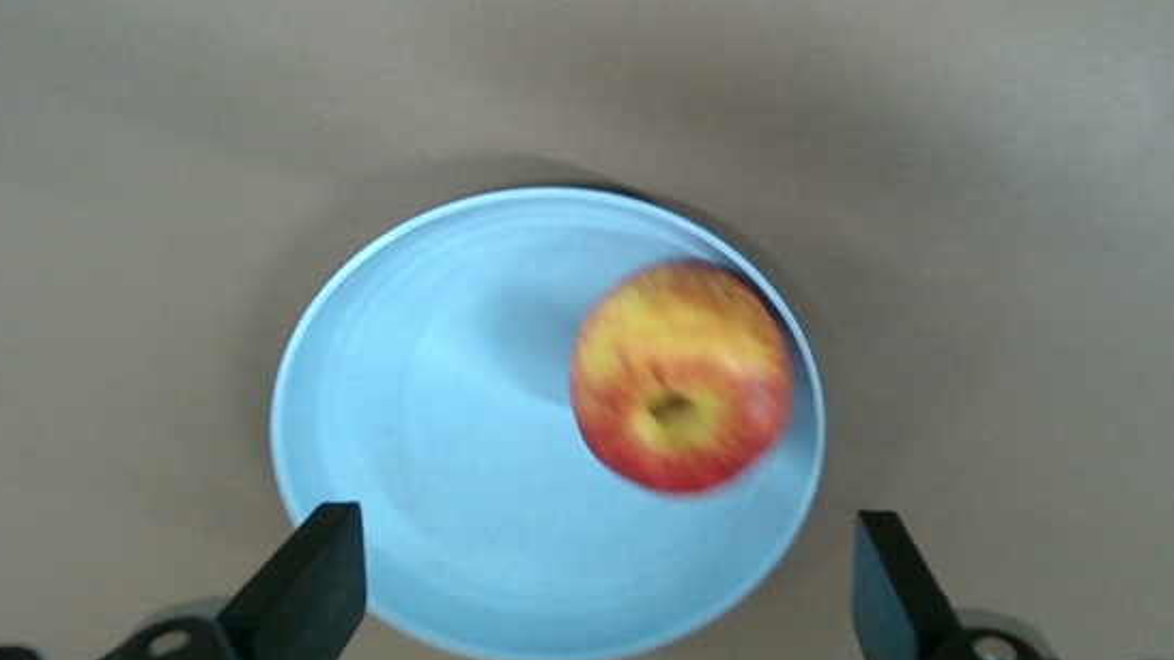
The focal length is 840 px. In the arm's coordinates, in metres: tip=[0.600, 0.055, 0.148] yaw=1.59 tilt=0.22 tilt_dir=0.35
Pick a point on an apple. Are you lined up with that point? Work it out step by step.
Apple: at (682, 385)
Going straight down, the gripper lands at: (605, 349)
Offset right in the image ≈ 0.023 m
Offset up in the image ≈ -0.010 m
Image right, in the arm's axes = (cos(yaw), sin(yaw)) = (cos(1.59), sin(1.59)) = (-0.019, 1.000)
Image up, in the arm's axes = (-sin(yaw), cos(yaw)) = (-1.000, -0.019)
Move = offset right × image right + offset up × image up = 0.023 × (-0.019, 1.000) + (-0.010) × (-1.000, -0.019) = (0.010, 0.023) m
Target = tip + move = (0.600, 0.055) + (0.010, 0.023) = (0.610, 0.078) m
Distance to move = √(0.010² + 0.023²) = 0.025 m
Lined up (within 0.02 m)? 0.025 ≥ 0.02, so no
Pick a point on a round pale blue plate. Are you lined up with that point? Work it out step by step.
Round pale blue plate: at (514, 551)
Going straight down, the gripper lands at: (605, 349)
Offset right in the image ≈ -0.041 m
Offset up in the image ≈ -0.112 m
Image right, in the arm's axes = (cos(yaw), sin(yaw)) = (cos(1.59), sin(1.59)) = (-0.019, 1.000)
Image up, in the arm's axes = (-sin(yaw), cos(yaw)) = (-1.000, -0.019)
Move = offset right × image right + offset up × image up = -0.041 × (-0.019, 1.000) + (-0.112) × (-1.000, -0.019) = (0.113, -0.039) m
Target = tip + move = (0.600, 0.055) + (0.113, -0.039) = (0.713, 0.016) m
Distance to move = √(0.113² + (-0.039)²) = 0.120 m
Lined up (within 0.02 m)? 0.120 ≥ 0.02, so no
